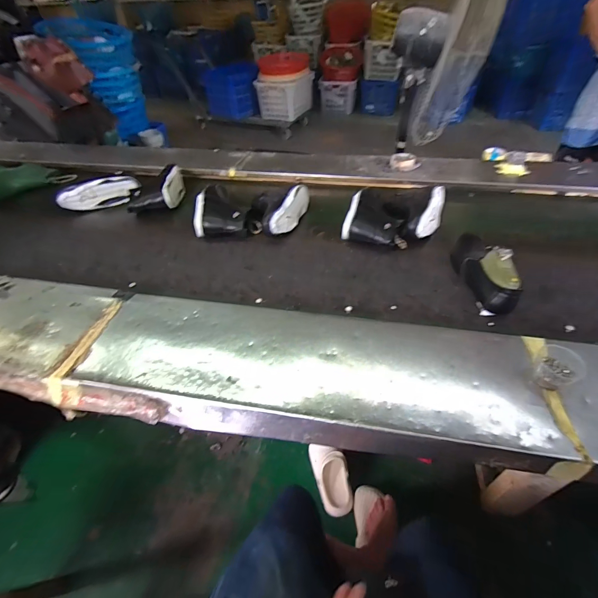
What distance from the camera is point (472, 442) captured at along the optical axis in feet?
1.49

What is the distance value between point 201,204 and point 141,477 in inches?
36.81

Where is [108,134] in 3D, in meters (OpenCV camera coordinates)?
(-1.020, -0.886, 1.795)

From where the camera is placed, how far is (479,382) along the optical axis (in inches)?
20.44

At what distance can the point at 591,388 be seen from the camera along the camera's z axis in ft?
1.63

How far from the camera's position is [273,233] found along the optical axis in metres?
0.90

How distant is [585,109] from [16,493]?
3.02 m

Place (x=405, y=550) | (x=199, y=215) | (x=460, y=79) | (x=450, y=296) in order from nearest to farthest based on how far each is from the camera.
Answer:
(x=405, y=550) < (x=450, y=296) < (x=199, y=215) < (x=460, y=79)

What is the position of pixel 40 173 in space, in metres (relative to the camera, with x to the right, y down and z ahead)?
(-0.909, -0.441, 1.186)

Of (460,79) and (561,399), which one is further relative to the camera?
(460,79)

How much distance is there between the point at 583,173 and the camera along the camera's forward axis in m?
1.07

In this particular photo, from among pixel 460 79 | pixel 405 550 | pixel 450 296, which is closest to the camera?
pixel 405 550

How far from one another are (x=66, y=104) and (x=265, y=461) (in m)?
1.87

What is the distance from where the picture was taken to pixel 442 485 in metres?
1.08

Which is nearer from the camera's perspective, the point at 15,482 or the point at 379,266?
the point at 379,266

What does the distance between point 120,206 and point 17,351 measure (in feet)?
2.12

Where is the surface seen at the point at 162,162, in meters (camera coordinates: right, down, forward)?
(-0.671, -0.673, 1.631)

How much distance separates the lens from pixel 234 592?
0.47m

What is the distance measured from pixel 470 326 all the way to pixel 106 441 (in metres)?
1.28

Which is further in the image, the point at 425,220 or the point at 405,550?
the point at 425,220

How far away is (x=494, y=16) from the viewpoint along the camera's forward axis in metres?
0.90

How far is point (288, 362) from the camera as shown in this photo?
57.5cm

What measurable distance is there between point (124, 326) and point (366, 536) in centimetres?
84.2
